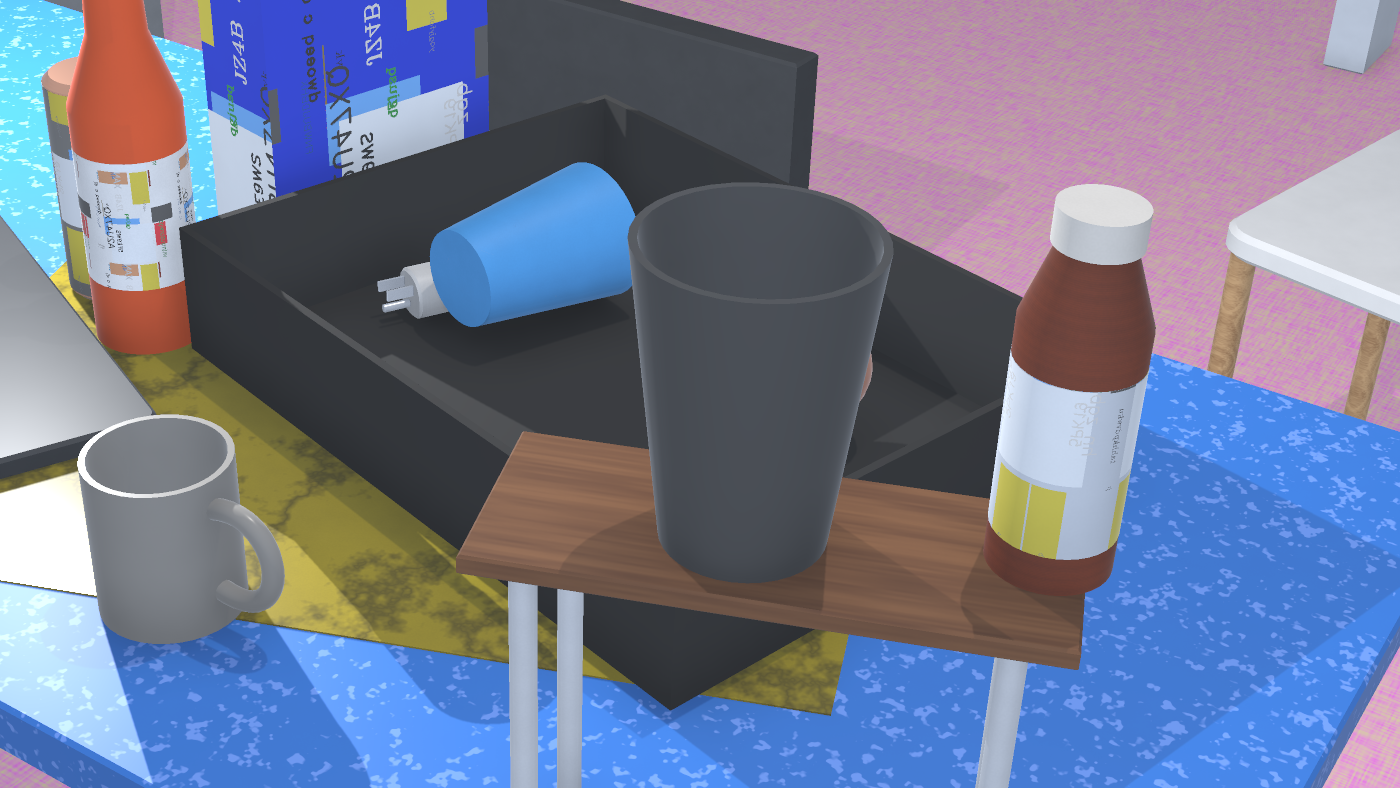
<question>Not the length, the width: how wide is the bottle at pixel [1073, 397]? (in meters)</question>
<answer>0.043</answer>
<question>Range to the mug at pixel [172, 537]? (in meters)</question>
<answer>0.862</answer>
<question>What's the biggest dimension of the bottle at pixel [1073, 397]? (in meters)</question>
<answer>0.139</answer>
